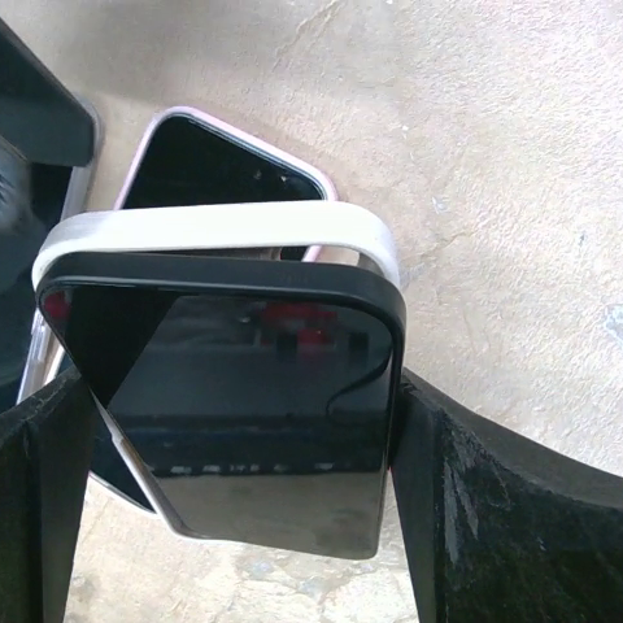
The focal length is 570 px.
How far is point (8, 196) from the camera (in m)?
0.093
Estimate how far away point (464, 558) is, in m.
0.093
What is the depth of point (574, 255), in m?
0.180
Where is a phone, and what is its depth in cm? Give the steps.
Location: (243, 375)
Endpoints: (82, 376), (391, 418)
Size in pixels = √((391 - 82)² + (418 - 376)²) = 312 px
True size ≈ 6.9 cm
Depth = focal length × true size / size in pixels = 570 × 6.9 / 312 = 12.6 cm
